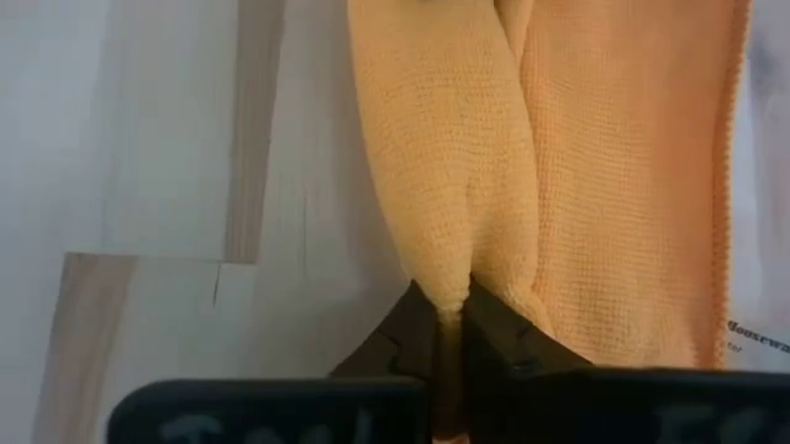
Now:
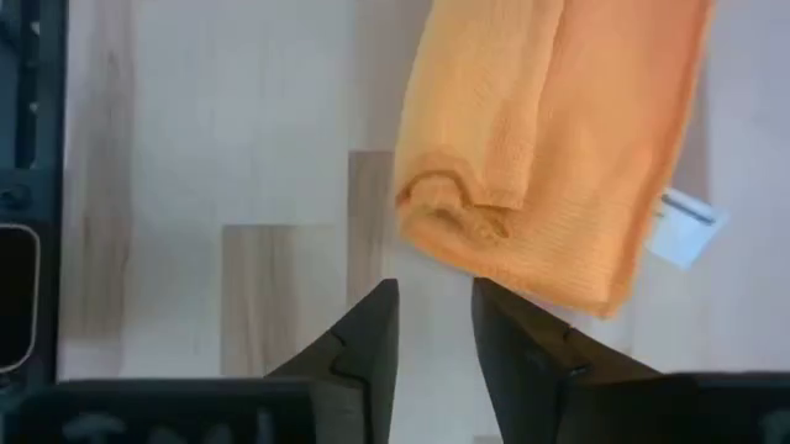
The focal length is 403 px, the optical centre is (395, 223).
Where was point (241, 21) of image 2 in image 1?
out of view
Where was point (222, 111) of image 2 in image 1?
out of view
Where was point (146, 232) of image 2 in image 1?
out of view
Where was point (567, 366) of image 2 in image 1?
on the gripper
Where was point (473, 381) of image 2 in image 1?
out of view
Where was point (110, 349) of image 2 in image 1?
out of view
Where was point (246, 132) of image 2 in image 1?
out of view
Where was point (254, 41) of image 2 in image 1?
out of view
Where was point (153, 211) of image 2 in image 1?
out of view
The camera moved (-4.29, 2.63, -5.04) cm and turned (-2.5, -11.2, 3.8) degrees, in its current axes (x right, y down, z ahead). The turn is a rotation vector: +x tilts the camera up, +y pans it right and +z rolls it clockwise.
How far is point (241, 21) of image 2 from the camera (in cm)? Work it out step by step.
Match in image 1: out of view, so can't triangulate
Depth ≈ 13.9 cm
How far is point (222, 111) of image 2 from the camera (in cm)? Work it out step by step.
Match in image 1: out of view, so can't triangulate
Depth ≈ 13.8 cm
